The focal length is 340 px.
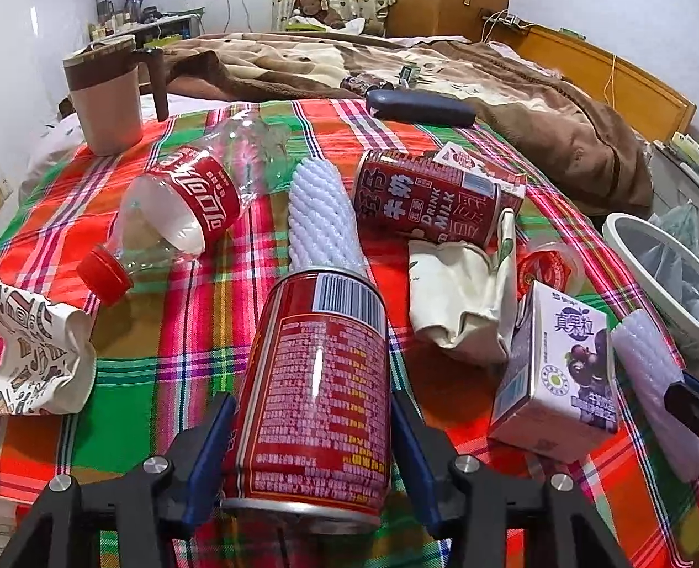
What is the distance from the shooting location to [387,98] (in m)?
0.371

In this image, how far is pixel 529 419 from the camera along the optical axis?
0.109 metres

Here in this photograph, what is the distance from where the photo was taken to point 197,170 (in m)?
0.157

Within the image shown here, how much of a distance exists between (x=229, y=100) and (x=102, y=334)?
24.97 inches

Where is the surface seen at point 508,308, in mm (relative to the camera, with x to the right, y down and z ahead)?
(70, 10, 137)

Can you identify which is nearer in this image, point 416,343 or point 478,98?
point 416,343

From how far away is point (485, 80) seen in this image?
1.050 m

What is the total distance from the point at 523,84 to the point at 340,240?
4.486 ft

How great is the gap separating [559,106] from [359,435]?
1.275m

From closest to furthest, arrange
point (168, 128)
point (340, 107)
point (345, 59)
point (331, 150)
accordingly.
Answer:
point (331, 150) < point (168, 128) < point (340, 107) < point (345, 59)

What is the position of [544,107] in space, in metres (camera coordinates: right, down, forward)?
(0.653, -0.588, 0.874)

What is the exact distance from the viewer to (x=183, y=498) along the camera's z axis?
0.060m

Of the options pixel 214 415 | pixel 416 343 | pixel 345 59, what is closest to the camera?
pixel 214 415

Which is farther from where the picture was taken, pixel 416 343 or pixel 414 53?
pixel 414 53

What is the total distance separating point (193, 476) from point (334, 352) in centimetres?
5.3

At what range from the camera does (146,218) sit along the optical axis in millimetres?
151

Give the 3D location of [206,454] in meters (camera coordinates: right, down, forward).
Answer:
(-0.036, 0.044, 0.074)

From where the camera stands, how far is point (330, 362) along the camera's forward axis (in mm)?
95

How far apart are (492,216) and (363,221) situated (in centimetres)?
7.8

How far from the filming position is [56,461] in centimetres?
9.2

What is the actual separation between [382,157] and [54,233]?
0.829 feet

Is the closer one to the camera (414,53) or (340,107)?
(340,107)

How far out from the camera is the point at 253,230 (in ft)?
0.676
